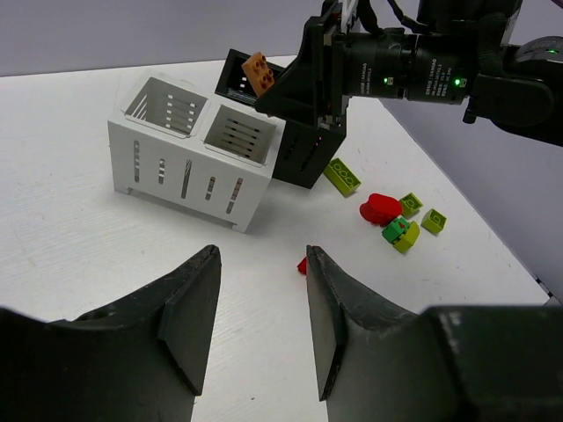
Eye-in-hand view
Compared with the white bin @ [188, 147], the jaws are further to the right in the image.
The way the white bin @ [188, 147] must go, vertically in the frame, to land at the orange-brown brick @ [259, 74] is up.
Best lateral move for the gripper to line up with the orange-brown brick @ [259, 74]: left.
